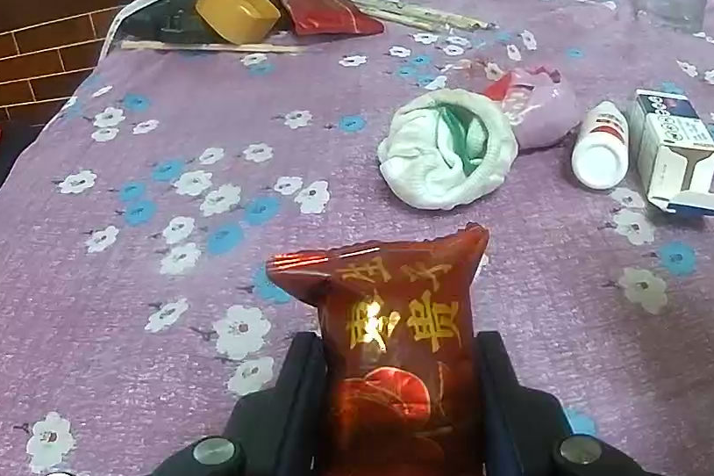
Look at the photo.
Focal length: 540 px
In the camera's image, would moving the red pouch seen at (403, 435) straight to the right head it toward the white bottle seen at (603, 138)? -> Yes
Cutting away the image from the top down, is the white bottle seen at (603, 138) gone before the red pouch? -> Yes
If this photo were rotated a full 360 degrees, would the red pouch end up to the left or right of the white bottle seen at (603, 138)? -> Left
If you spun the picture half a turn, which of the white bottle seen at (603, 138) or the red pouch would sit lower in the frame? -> The white bottle
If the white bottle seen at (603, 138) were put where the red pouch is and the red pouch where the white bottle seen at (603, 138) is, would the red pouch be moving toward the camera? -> No
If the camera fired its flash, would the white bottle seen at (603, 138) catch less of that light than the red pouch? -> Yes
